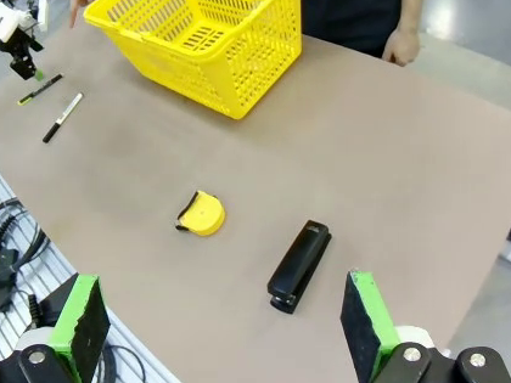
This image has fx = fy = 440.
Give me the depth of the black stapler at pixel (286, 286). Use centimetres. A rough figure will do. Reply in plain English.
The black stapler at pixel (286, 286) sits 50 centimetres from the camera.
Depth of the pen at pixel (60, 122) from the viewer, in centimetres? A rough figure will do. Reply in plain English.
The distance from the camera to the pen at pixel (60, 122) is 90 centimetres.
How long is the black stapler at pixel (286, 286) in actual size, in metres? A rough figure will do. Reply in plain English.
In real life, the black stapler at pixel (286, 286) is about 0.12 metres long.
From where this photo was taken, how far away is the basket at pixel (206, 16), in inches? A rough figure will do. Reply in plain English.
From the viewpoint of this photo, the basket at pixel (206, 16) is 36 inches away.
